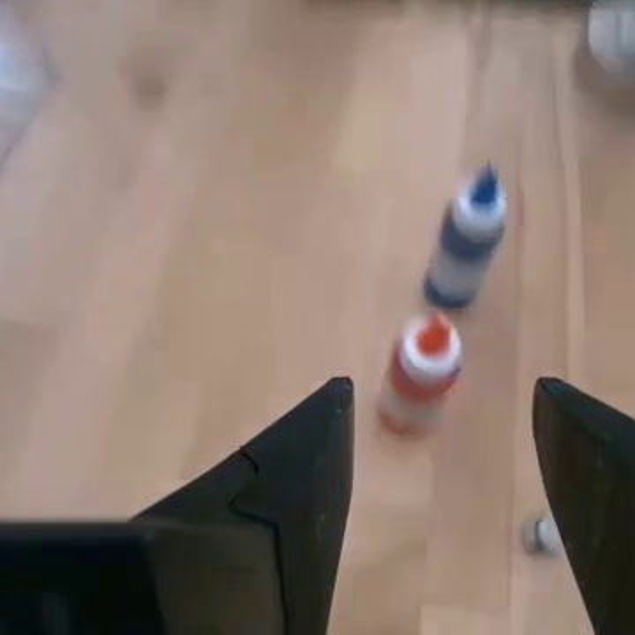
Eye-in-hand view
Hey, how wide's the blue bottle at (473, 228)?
3.1 cm
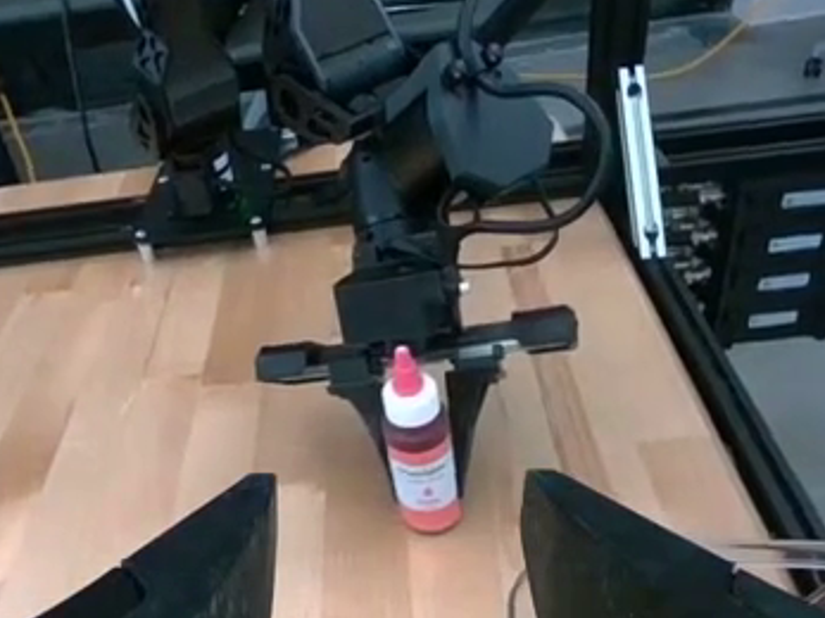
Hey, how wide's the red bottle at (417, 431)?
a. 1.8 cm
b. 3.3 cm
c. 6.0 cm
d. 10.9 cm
b
